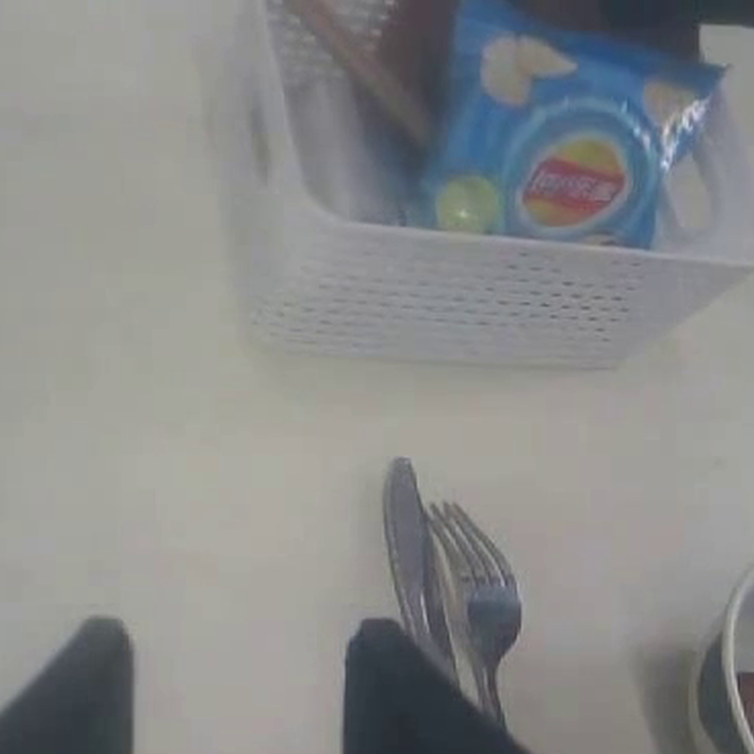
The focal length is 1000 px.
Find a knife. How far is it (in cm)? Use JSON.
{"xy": [411, 558], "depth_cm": 38.8}
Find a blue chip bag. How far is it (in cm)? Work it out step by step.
Position in the image: (567, 129)
Endpoints: (450, 108), (665, 175)
Span in the image = sqrt((665 - 450)^2 + (175 - 108)^2) = 225 px
Real span: about 8.6 cm
Depth = focal length * real span / span in the image = 1000 * 8.6 / 225 = 38.2 cm
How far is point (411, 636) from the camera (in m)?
0.38
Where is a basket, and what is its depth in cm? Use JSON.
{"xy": [336, 285], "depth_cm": 37.2}
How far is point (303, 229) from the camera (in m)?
0.36
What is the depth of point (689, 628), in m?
0.42
